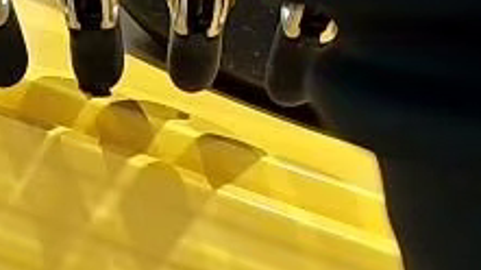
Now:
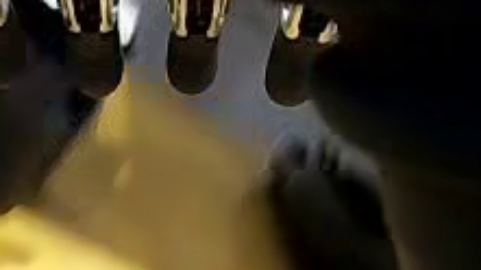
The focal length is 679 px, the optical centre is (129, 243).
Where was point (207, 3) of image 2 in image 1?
on the gripper
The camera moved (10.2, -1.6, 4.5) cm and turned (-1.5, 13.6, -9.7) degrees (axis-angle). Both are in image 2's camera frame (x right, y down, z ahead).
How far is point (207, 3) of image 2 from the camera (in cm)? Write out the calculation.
Same point in image 1: it moves with the camera, so can't triangulate
Depth ≈ 16.3 cm
